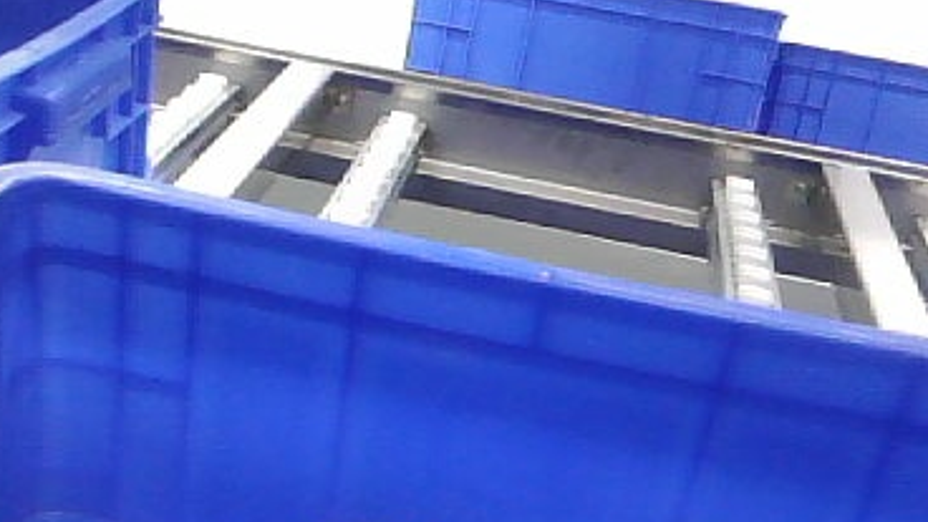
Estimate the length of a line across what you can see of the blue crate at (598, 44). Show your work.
True size: about 42.3 cm
Edge pixels: (415, 10), (770, 73)
Size in pixels = sqrt((770 - 415)^2 + (73 - 10)^2) = 361 px
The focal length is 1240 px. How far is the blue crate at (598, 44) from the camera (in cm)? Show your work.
Distance = focal length * true size / size in pixels = 1240 * 42.3 / 361 = 145.3 cm
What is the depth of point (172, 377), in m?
0.497
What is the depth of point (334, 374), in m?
0.483
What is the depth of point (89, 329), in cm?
49.3
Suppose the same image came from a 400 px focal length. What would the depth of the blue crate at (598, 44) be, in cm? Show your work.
Distance = focal length * true size / size in pixels = 400 * 42.3 / 361 = 46.9 cm
